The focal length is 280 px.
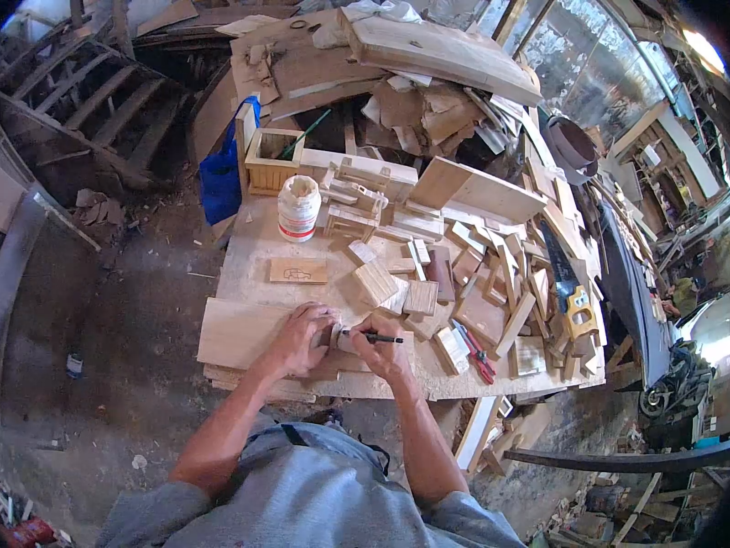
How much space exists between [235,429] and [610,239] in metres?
2.749

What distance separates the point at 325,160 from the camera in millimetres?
581

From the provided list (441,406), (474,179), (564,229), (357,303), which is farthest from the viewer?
(441,406)

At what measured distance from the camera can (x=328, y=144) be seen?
1.047m

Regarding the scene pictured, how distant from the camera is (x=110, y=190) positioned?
1202 millimetres

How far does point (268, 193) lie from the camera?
0.575 meters

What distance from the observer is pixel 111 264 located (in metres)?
1.143

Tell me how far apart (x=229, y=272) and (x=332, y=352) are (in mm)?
251

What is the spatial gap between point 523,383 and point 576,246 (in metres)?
0.526

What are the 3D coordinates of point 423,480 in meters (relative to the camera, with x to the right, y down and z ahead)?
(0.091, 0.306, 0.328)

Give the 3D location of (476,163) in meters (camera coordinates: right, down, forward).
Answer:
(0.539, -0.534, 1.204)

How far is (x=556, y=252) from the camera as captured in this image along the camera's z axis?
2.177 ft

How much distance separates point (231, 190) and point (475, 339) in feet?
2.315

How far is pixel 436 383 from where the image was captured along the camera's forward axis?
0.526m

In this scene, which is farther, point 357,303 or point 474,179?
point 474,179

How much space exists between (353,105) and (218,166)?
64.8cm

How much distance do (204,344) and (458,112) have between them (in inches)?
40.65

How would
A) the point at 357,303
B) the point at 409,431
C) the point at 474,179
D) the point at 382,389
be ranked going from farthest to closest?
1. the point at 474,179
2. the point at 357,303
3. the point at 382,389
4. the point at 409,431

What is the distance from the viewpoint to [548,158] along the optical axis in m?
0.968

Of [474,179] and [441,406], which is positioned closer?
[474,179]

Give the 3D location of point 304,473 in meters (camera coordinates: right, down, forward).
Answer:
(-0.074, 0.255, 0.288)

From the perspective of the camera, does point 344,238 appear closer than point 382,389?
No

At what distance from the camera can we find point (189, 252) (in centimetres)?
133.9
